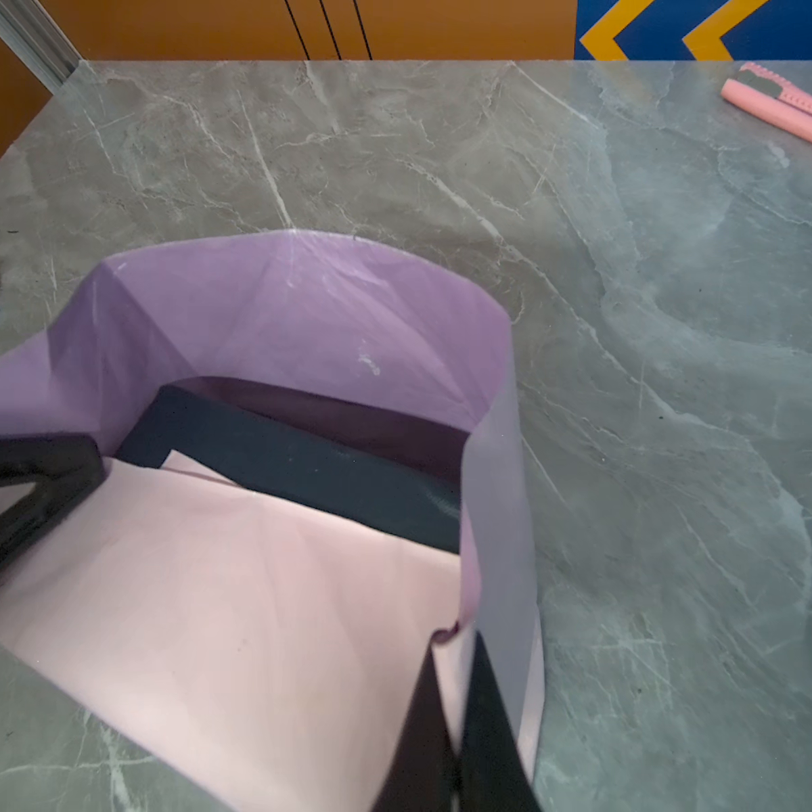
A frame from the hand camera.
Is the gripper going to be short of the pink cutter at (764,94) even after moving 20cm in the direction it points?
yep

If you want to line up with the pink cutter, is it a left or a right move?
Right for the pink cutter.

Please tell me if, in the camera image, the end effector must shift up or down to be aimed at the pink cutter.
Should be up.

